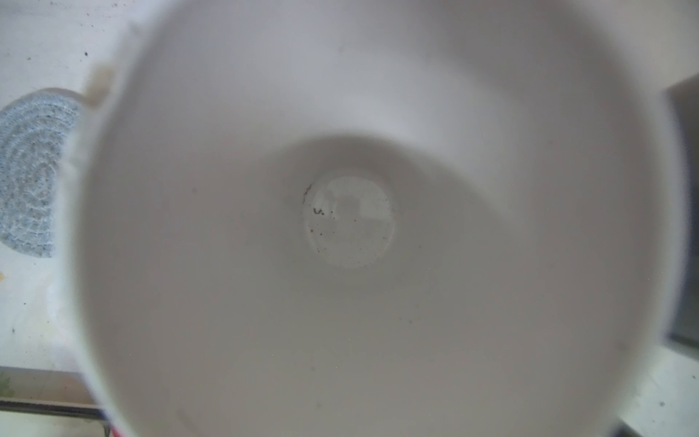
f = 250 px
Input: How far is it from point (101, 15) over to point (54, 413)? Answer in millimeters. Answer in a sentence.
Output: The distance separating point (101, 15) and point (54, 413) is roughly 259 millimeters.
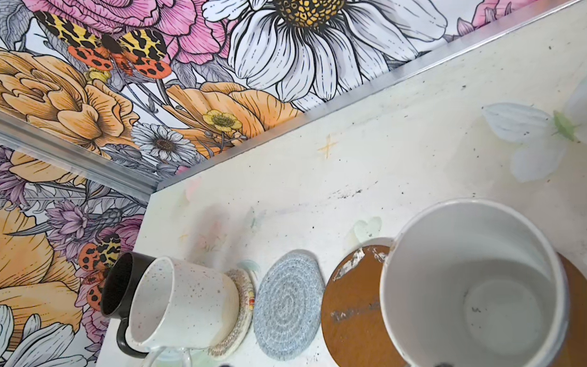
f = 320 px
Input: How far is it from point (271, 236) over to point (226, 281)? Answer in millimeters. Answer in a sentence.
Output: The distance separating point (271, 236) and point (226, 281) is roughly 75 millimeters.
